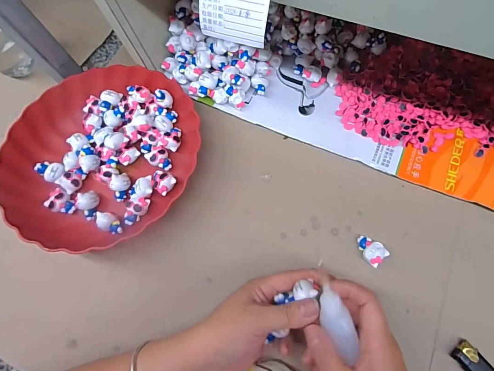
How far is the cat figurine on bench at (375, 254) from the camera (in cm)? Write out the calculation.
Edge pixels: (358, 236), (382, 262)
Physical size ~ 4.1 cm
Size in the image = sqrt((382 - 358)**2 + (262 - 236)**2) = 35 px
Focal length ~ 320 px
Depth = focal length * physical size / size in the image = 320 * 4.1 / 35 = 37.5 cm
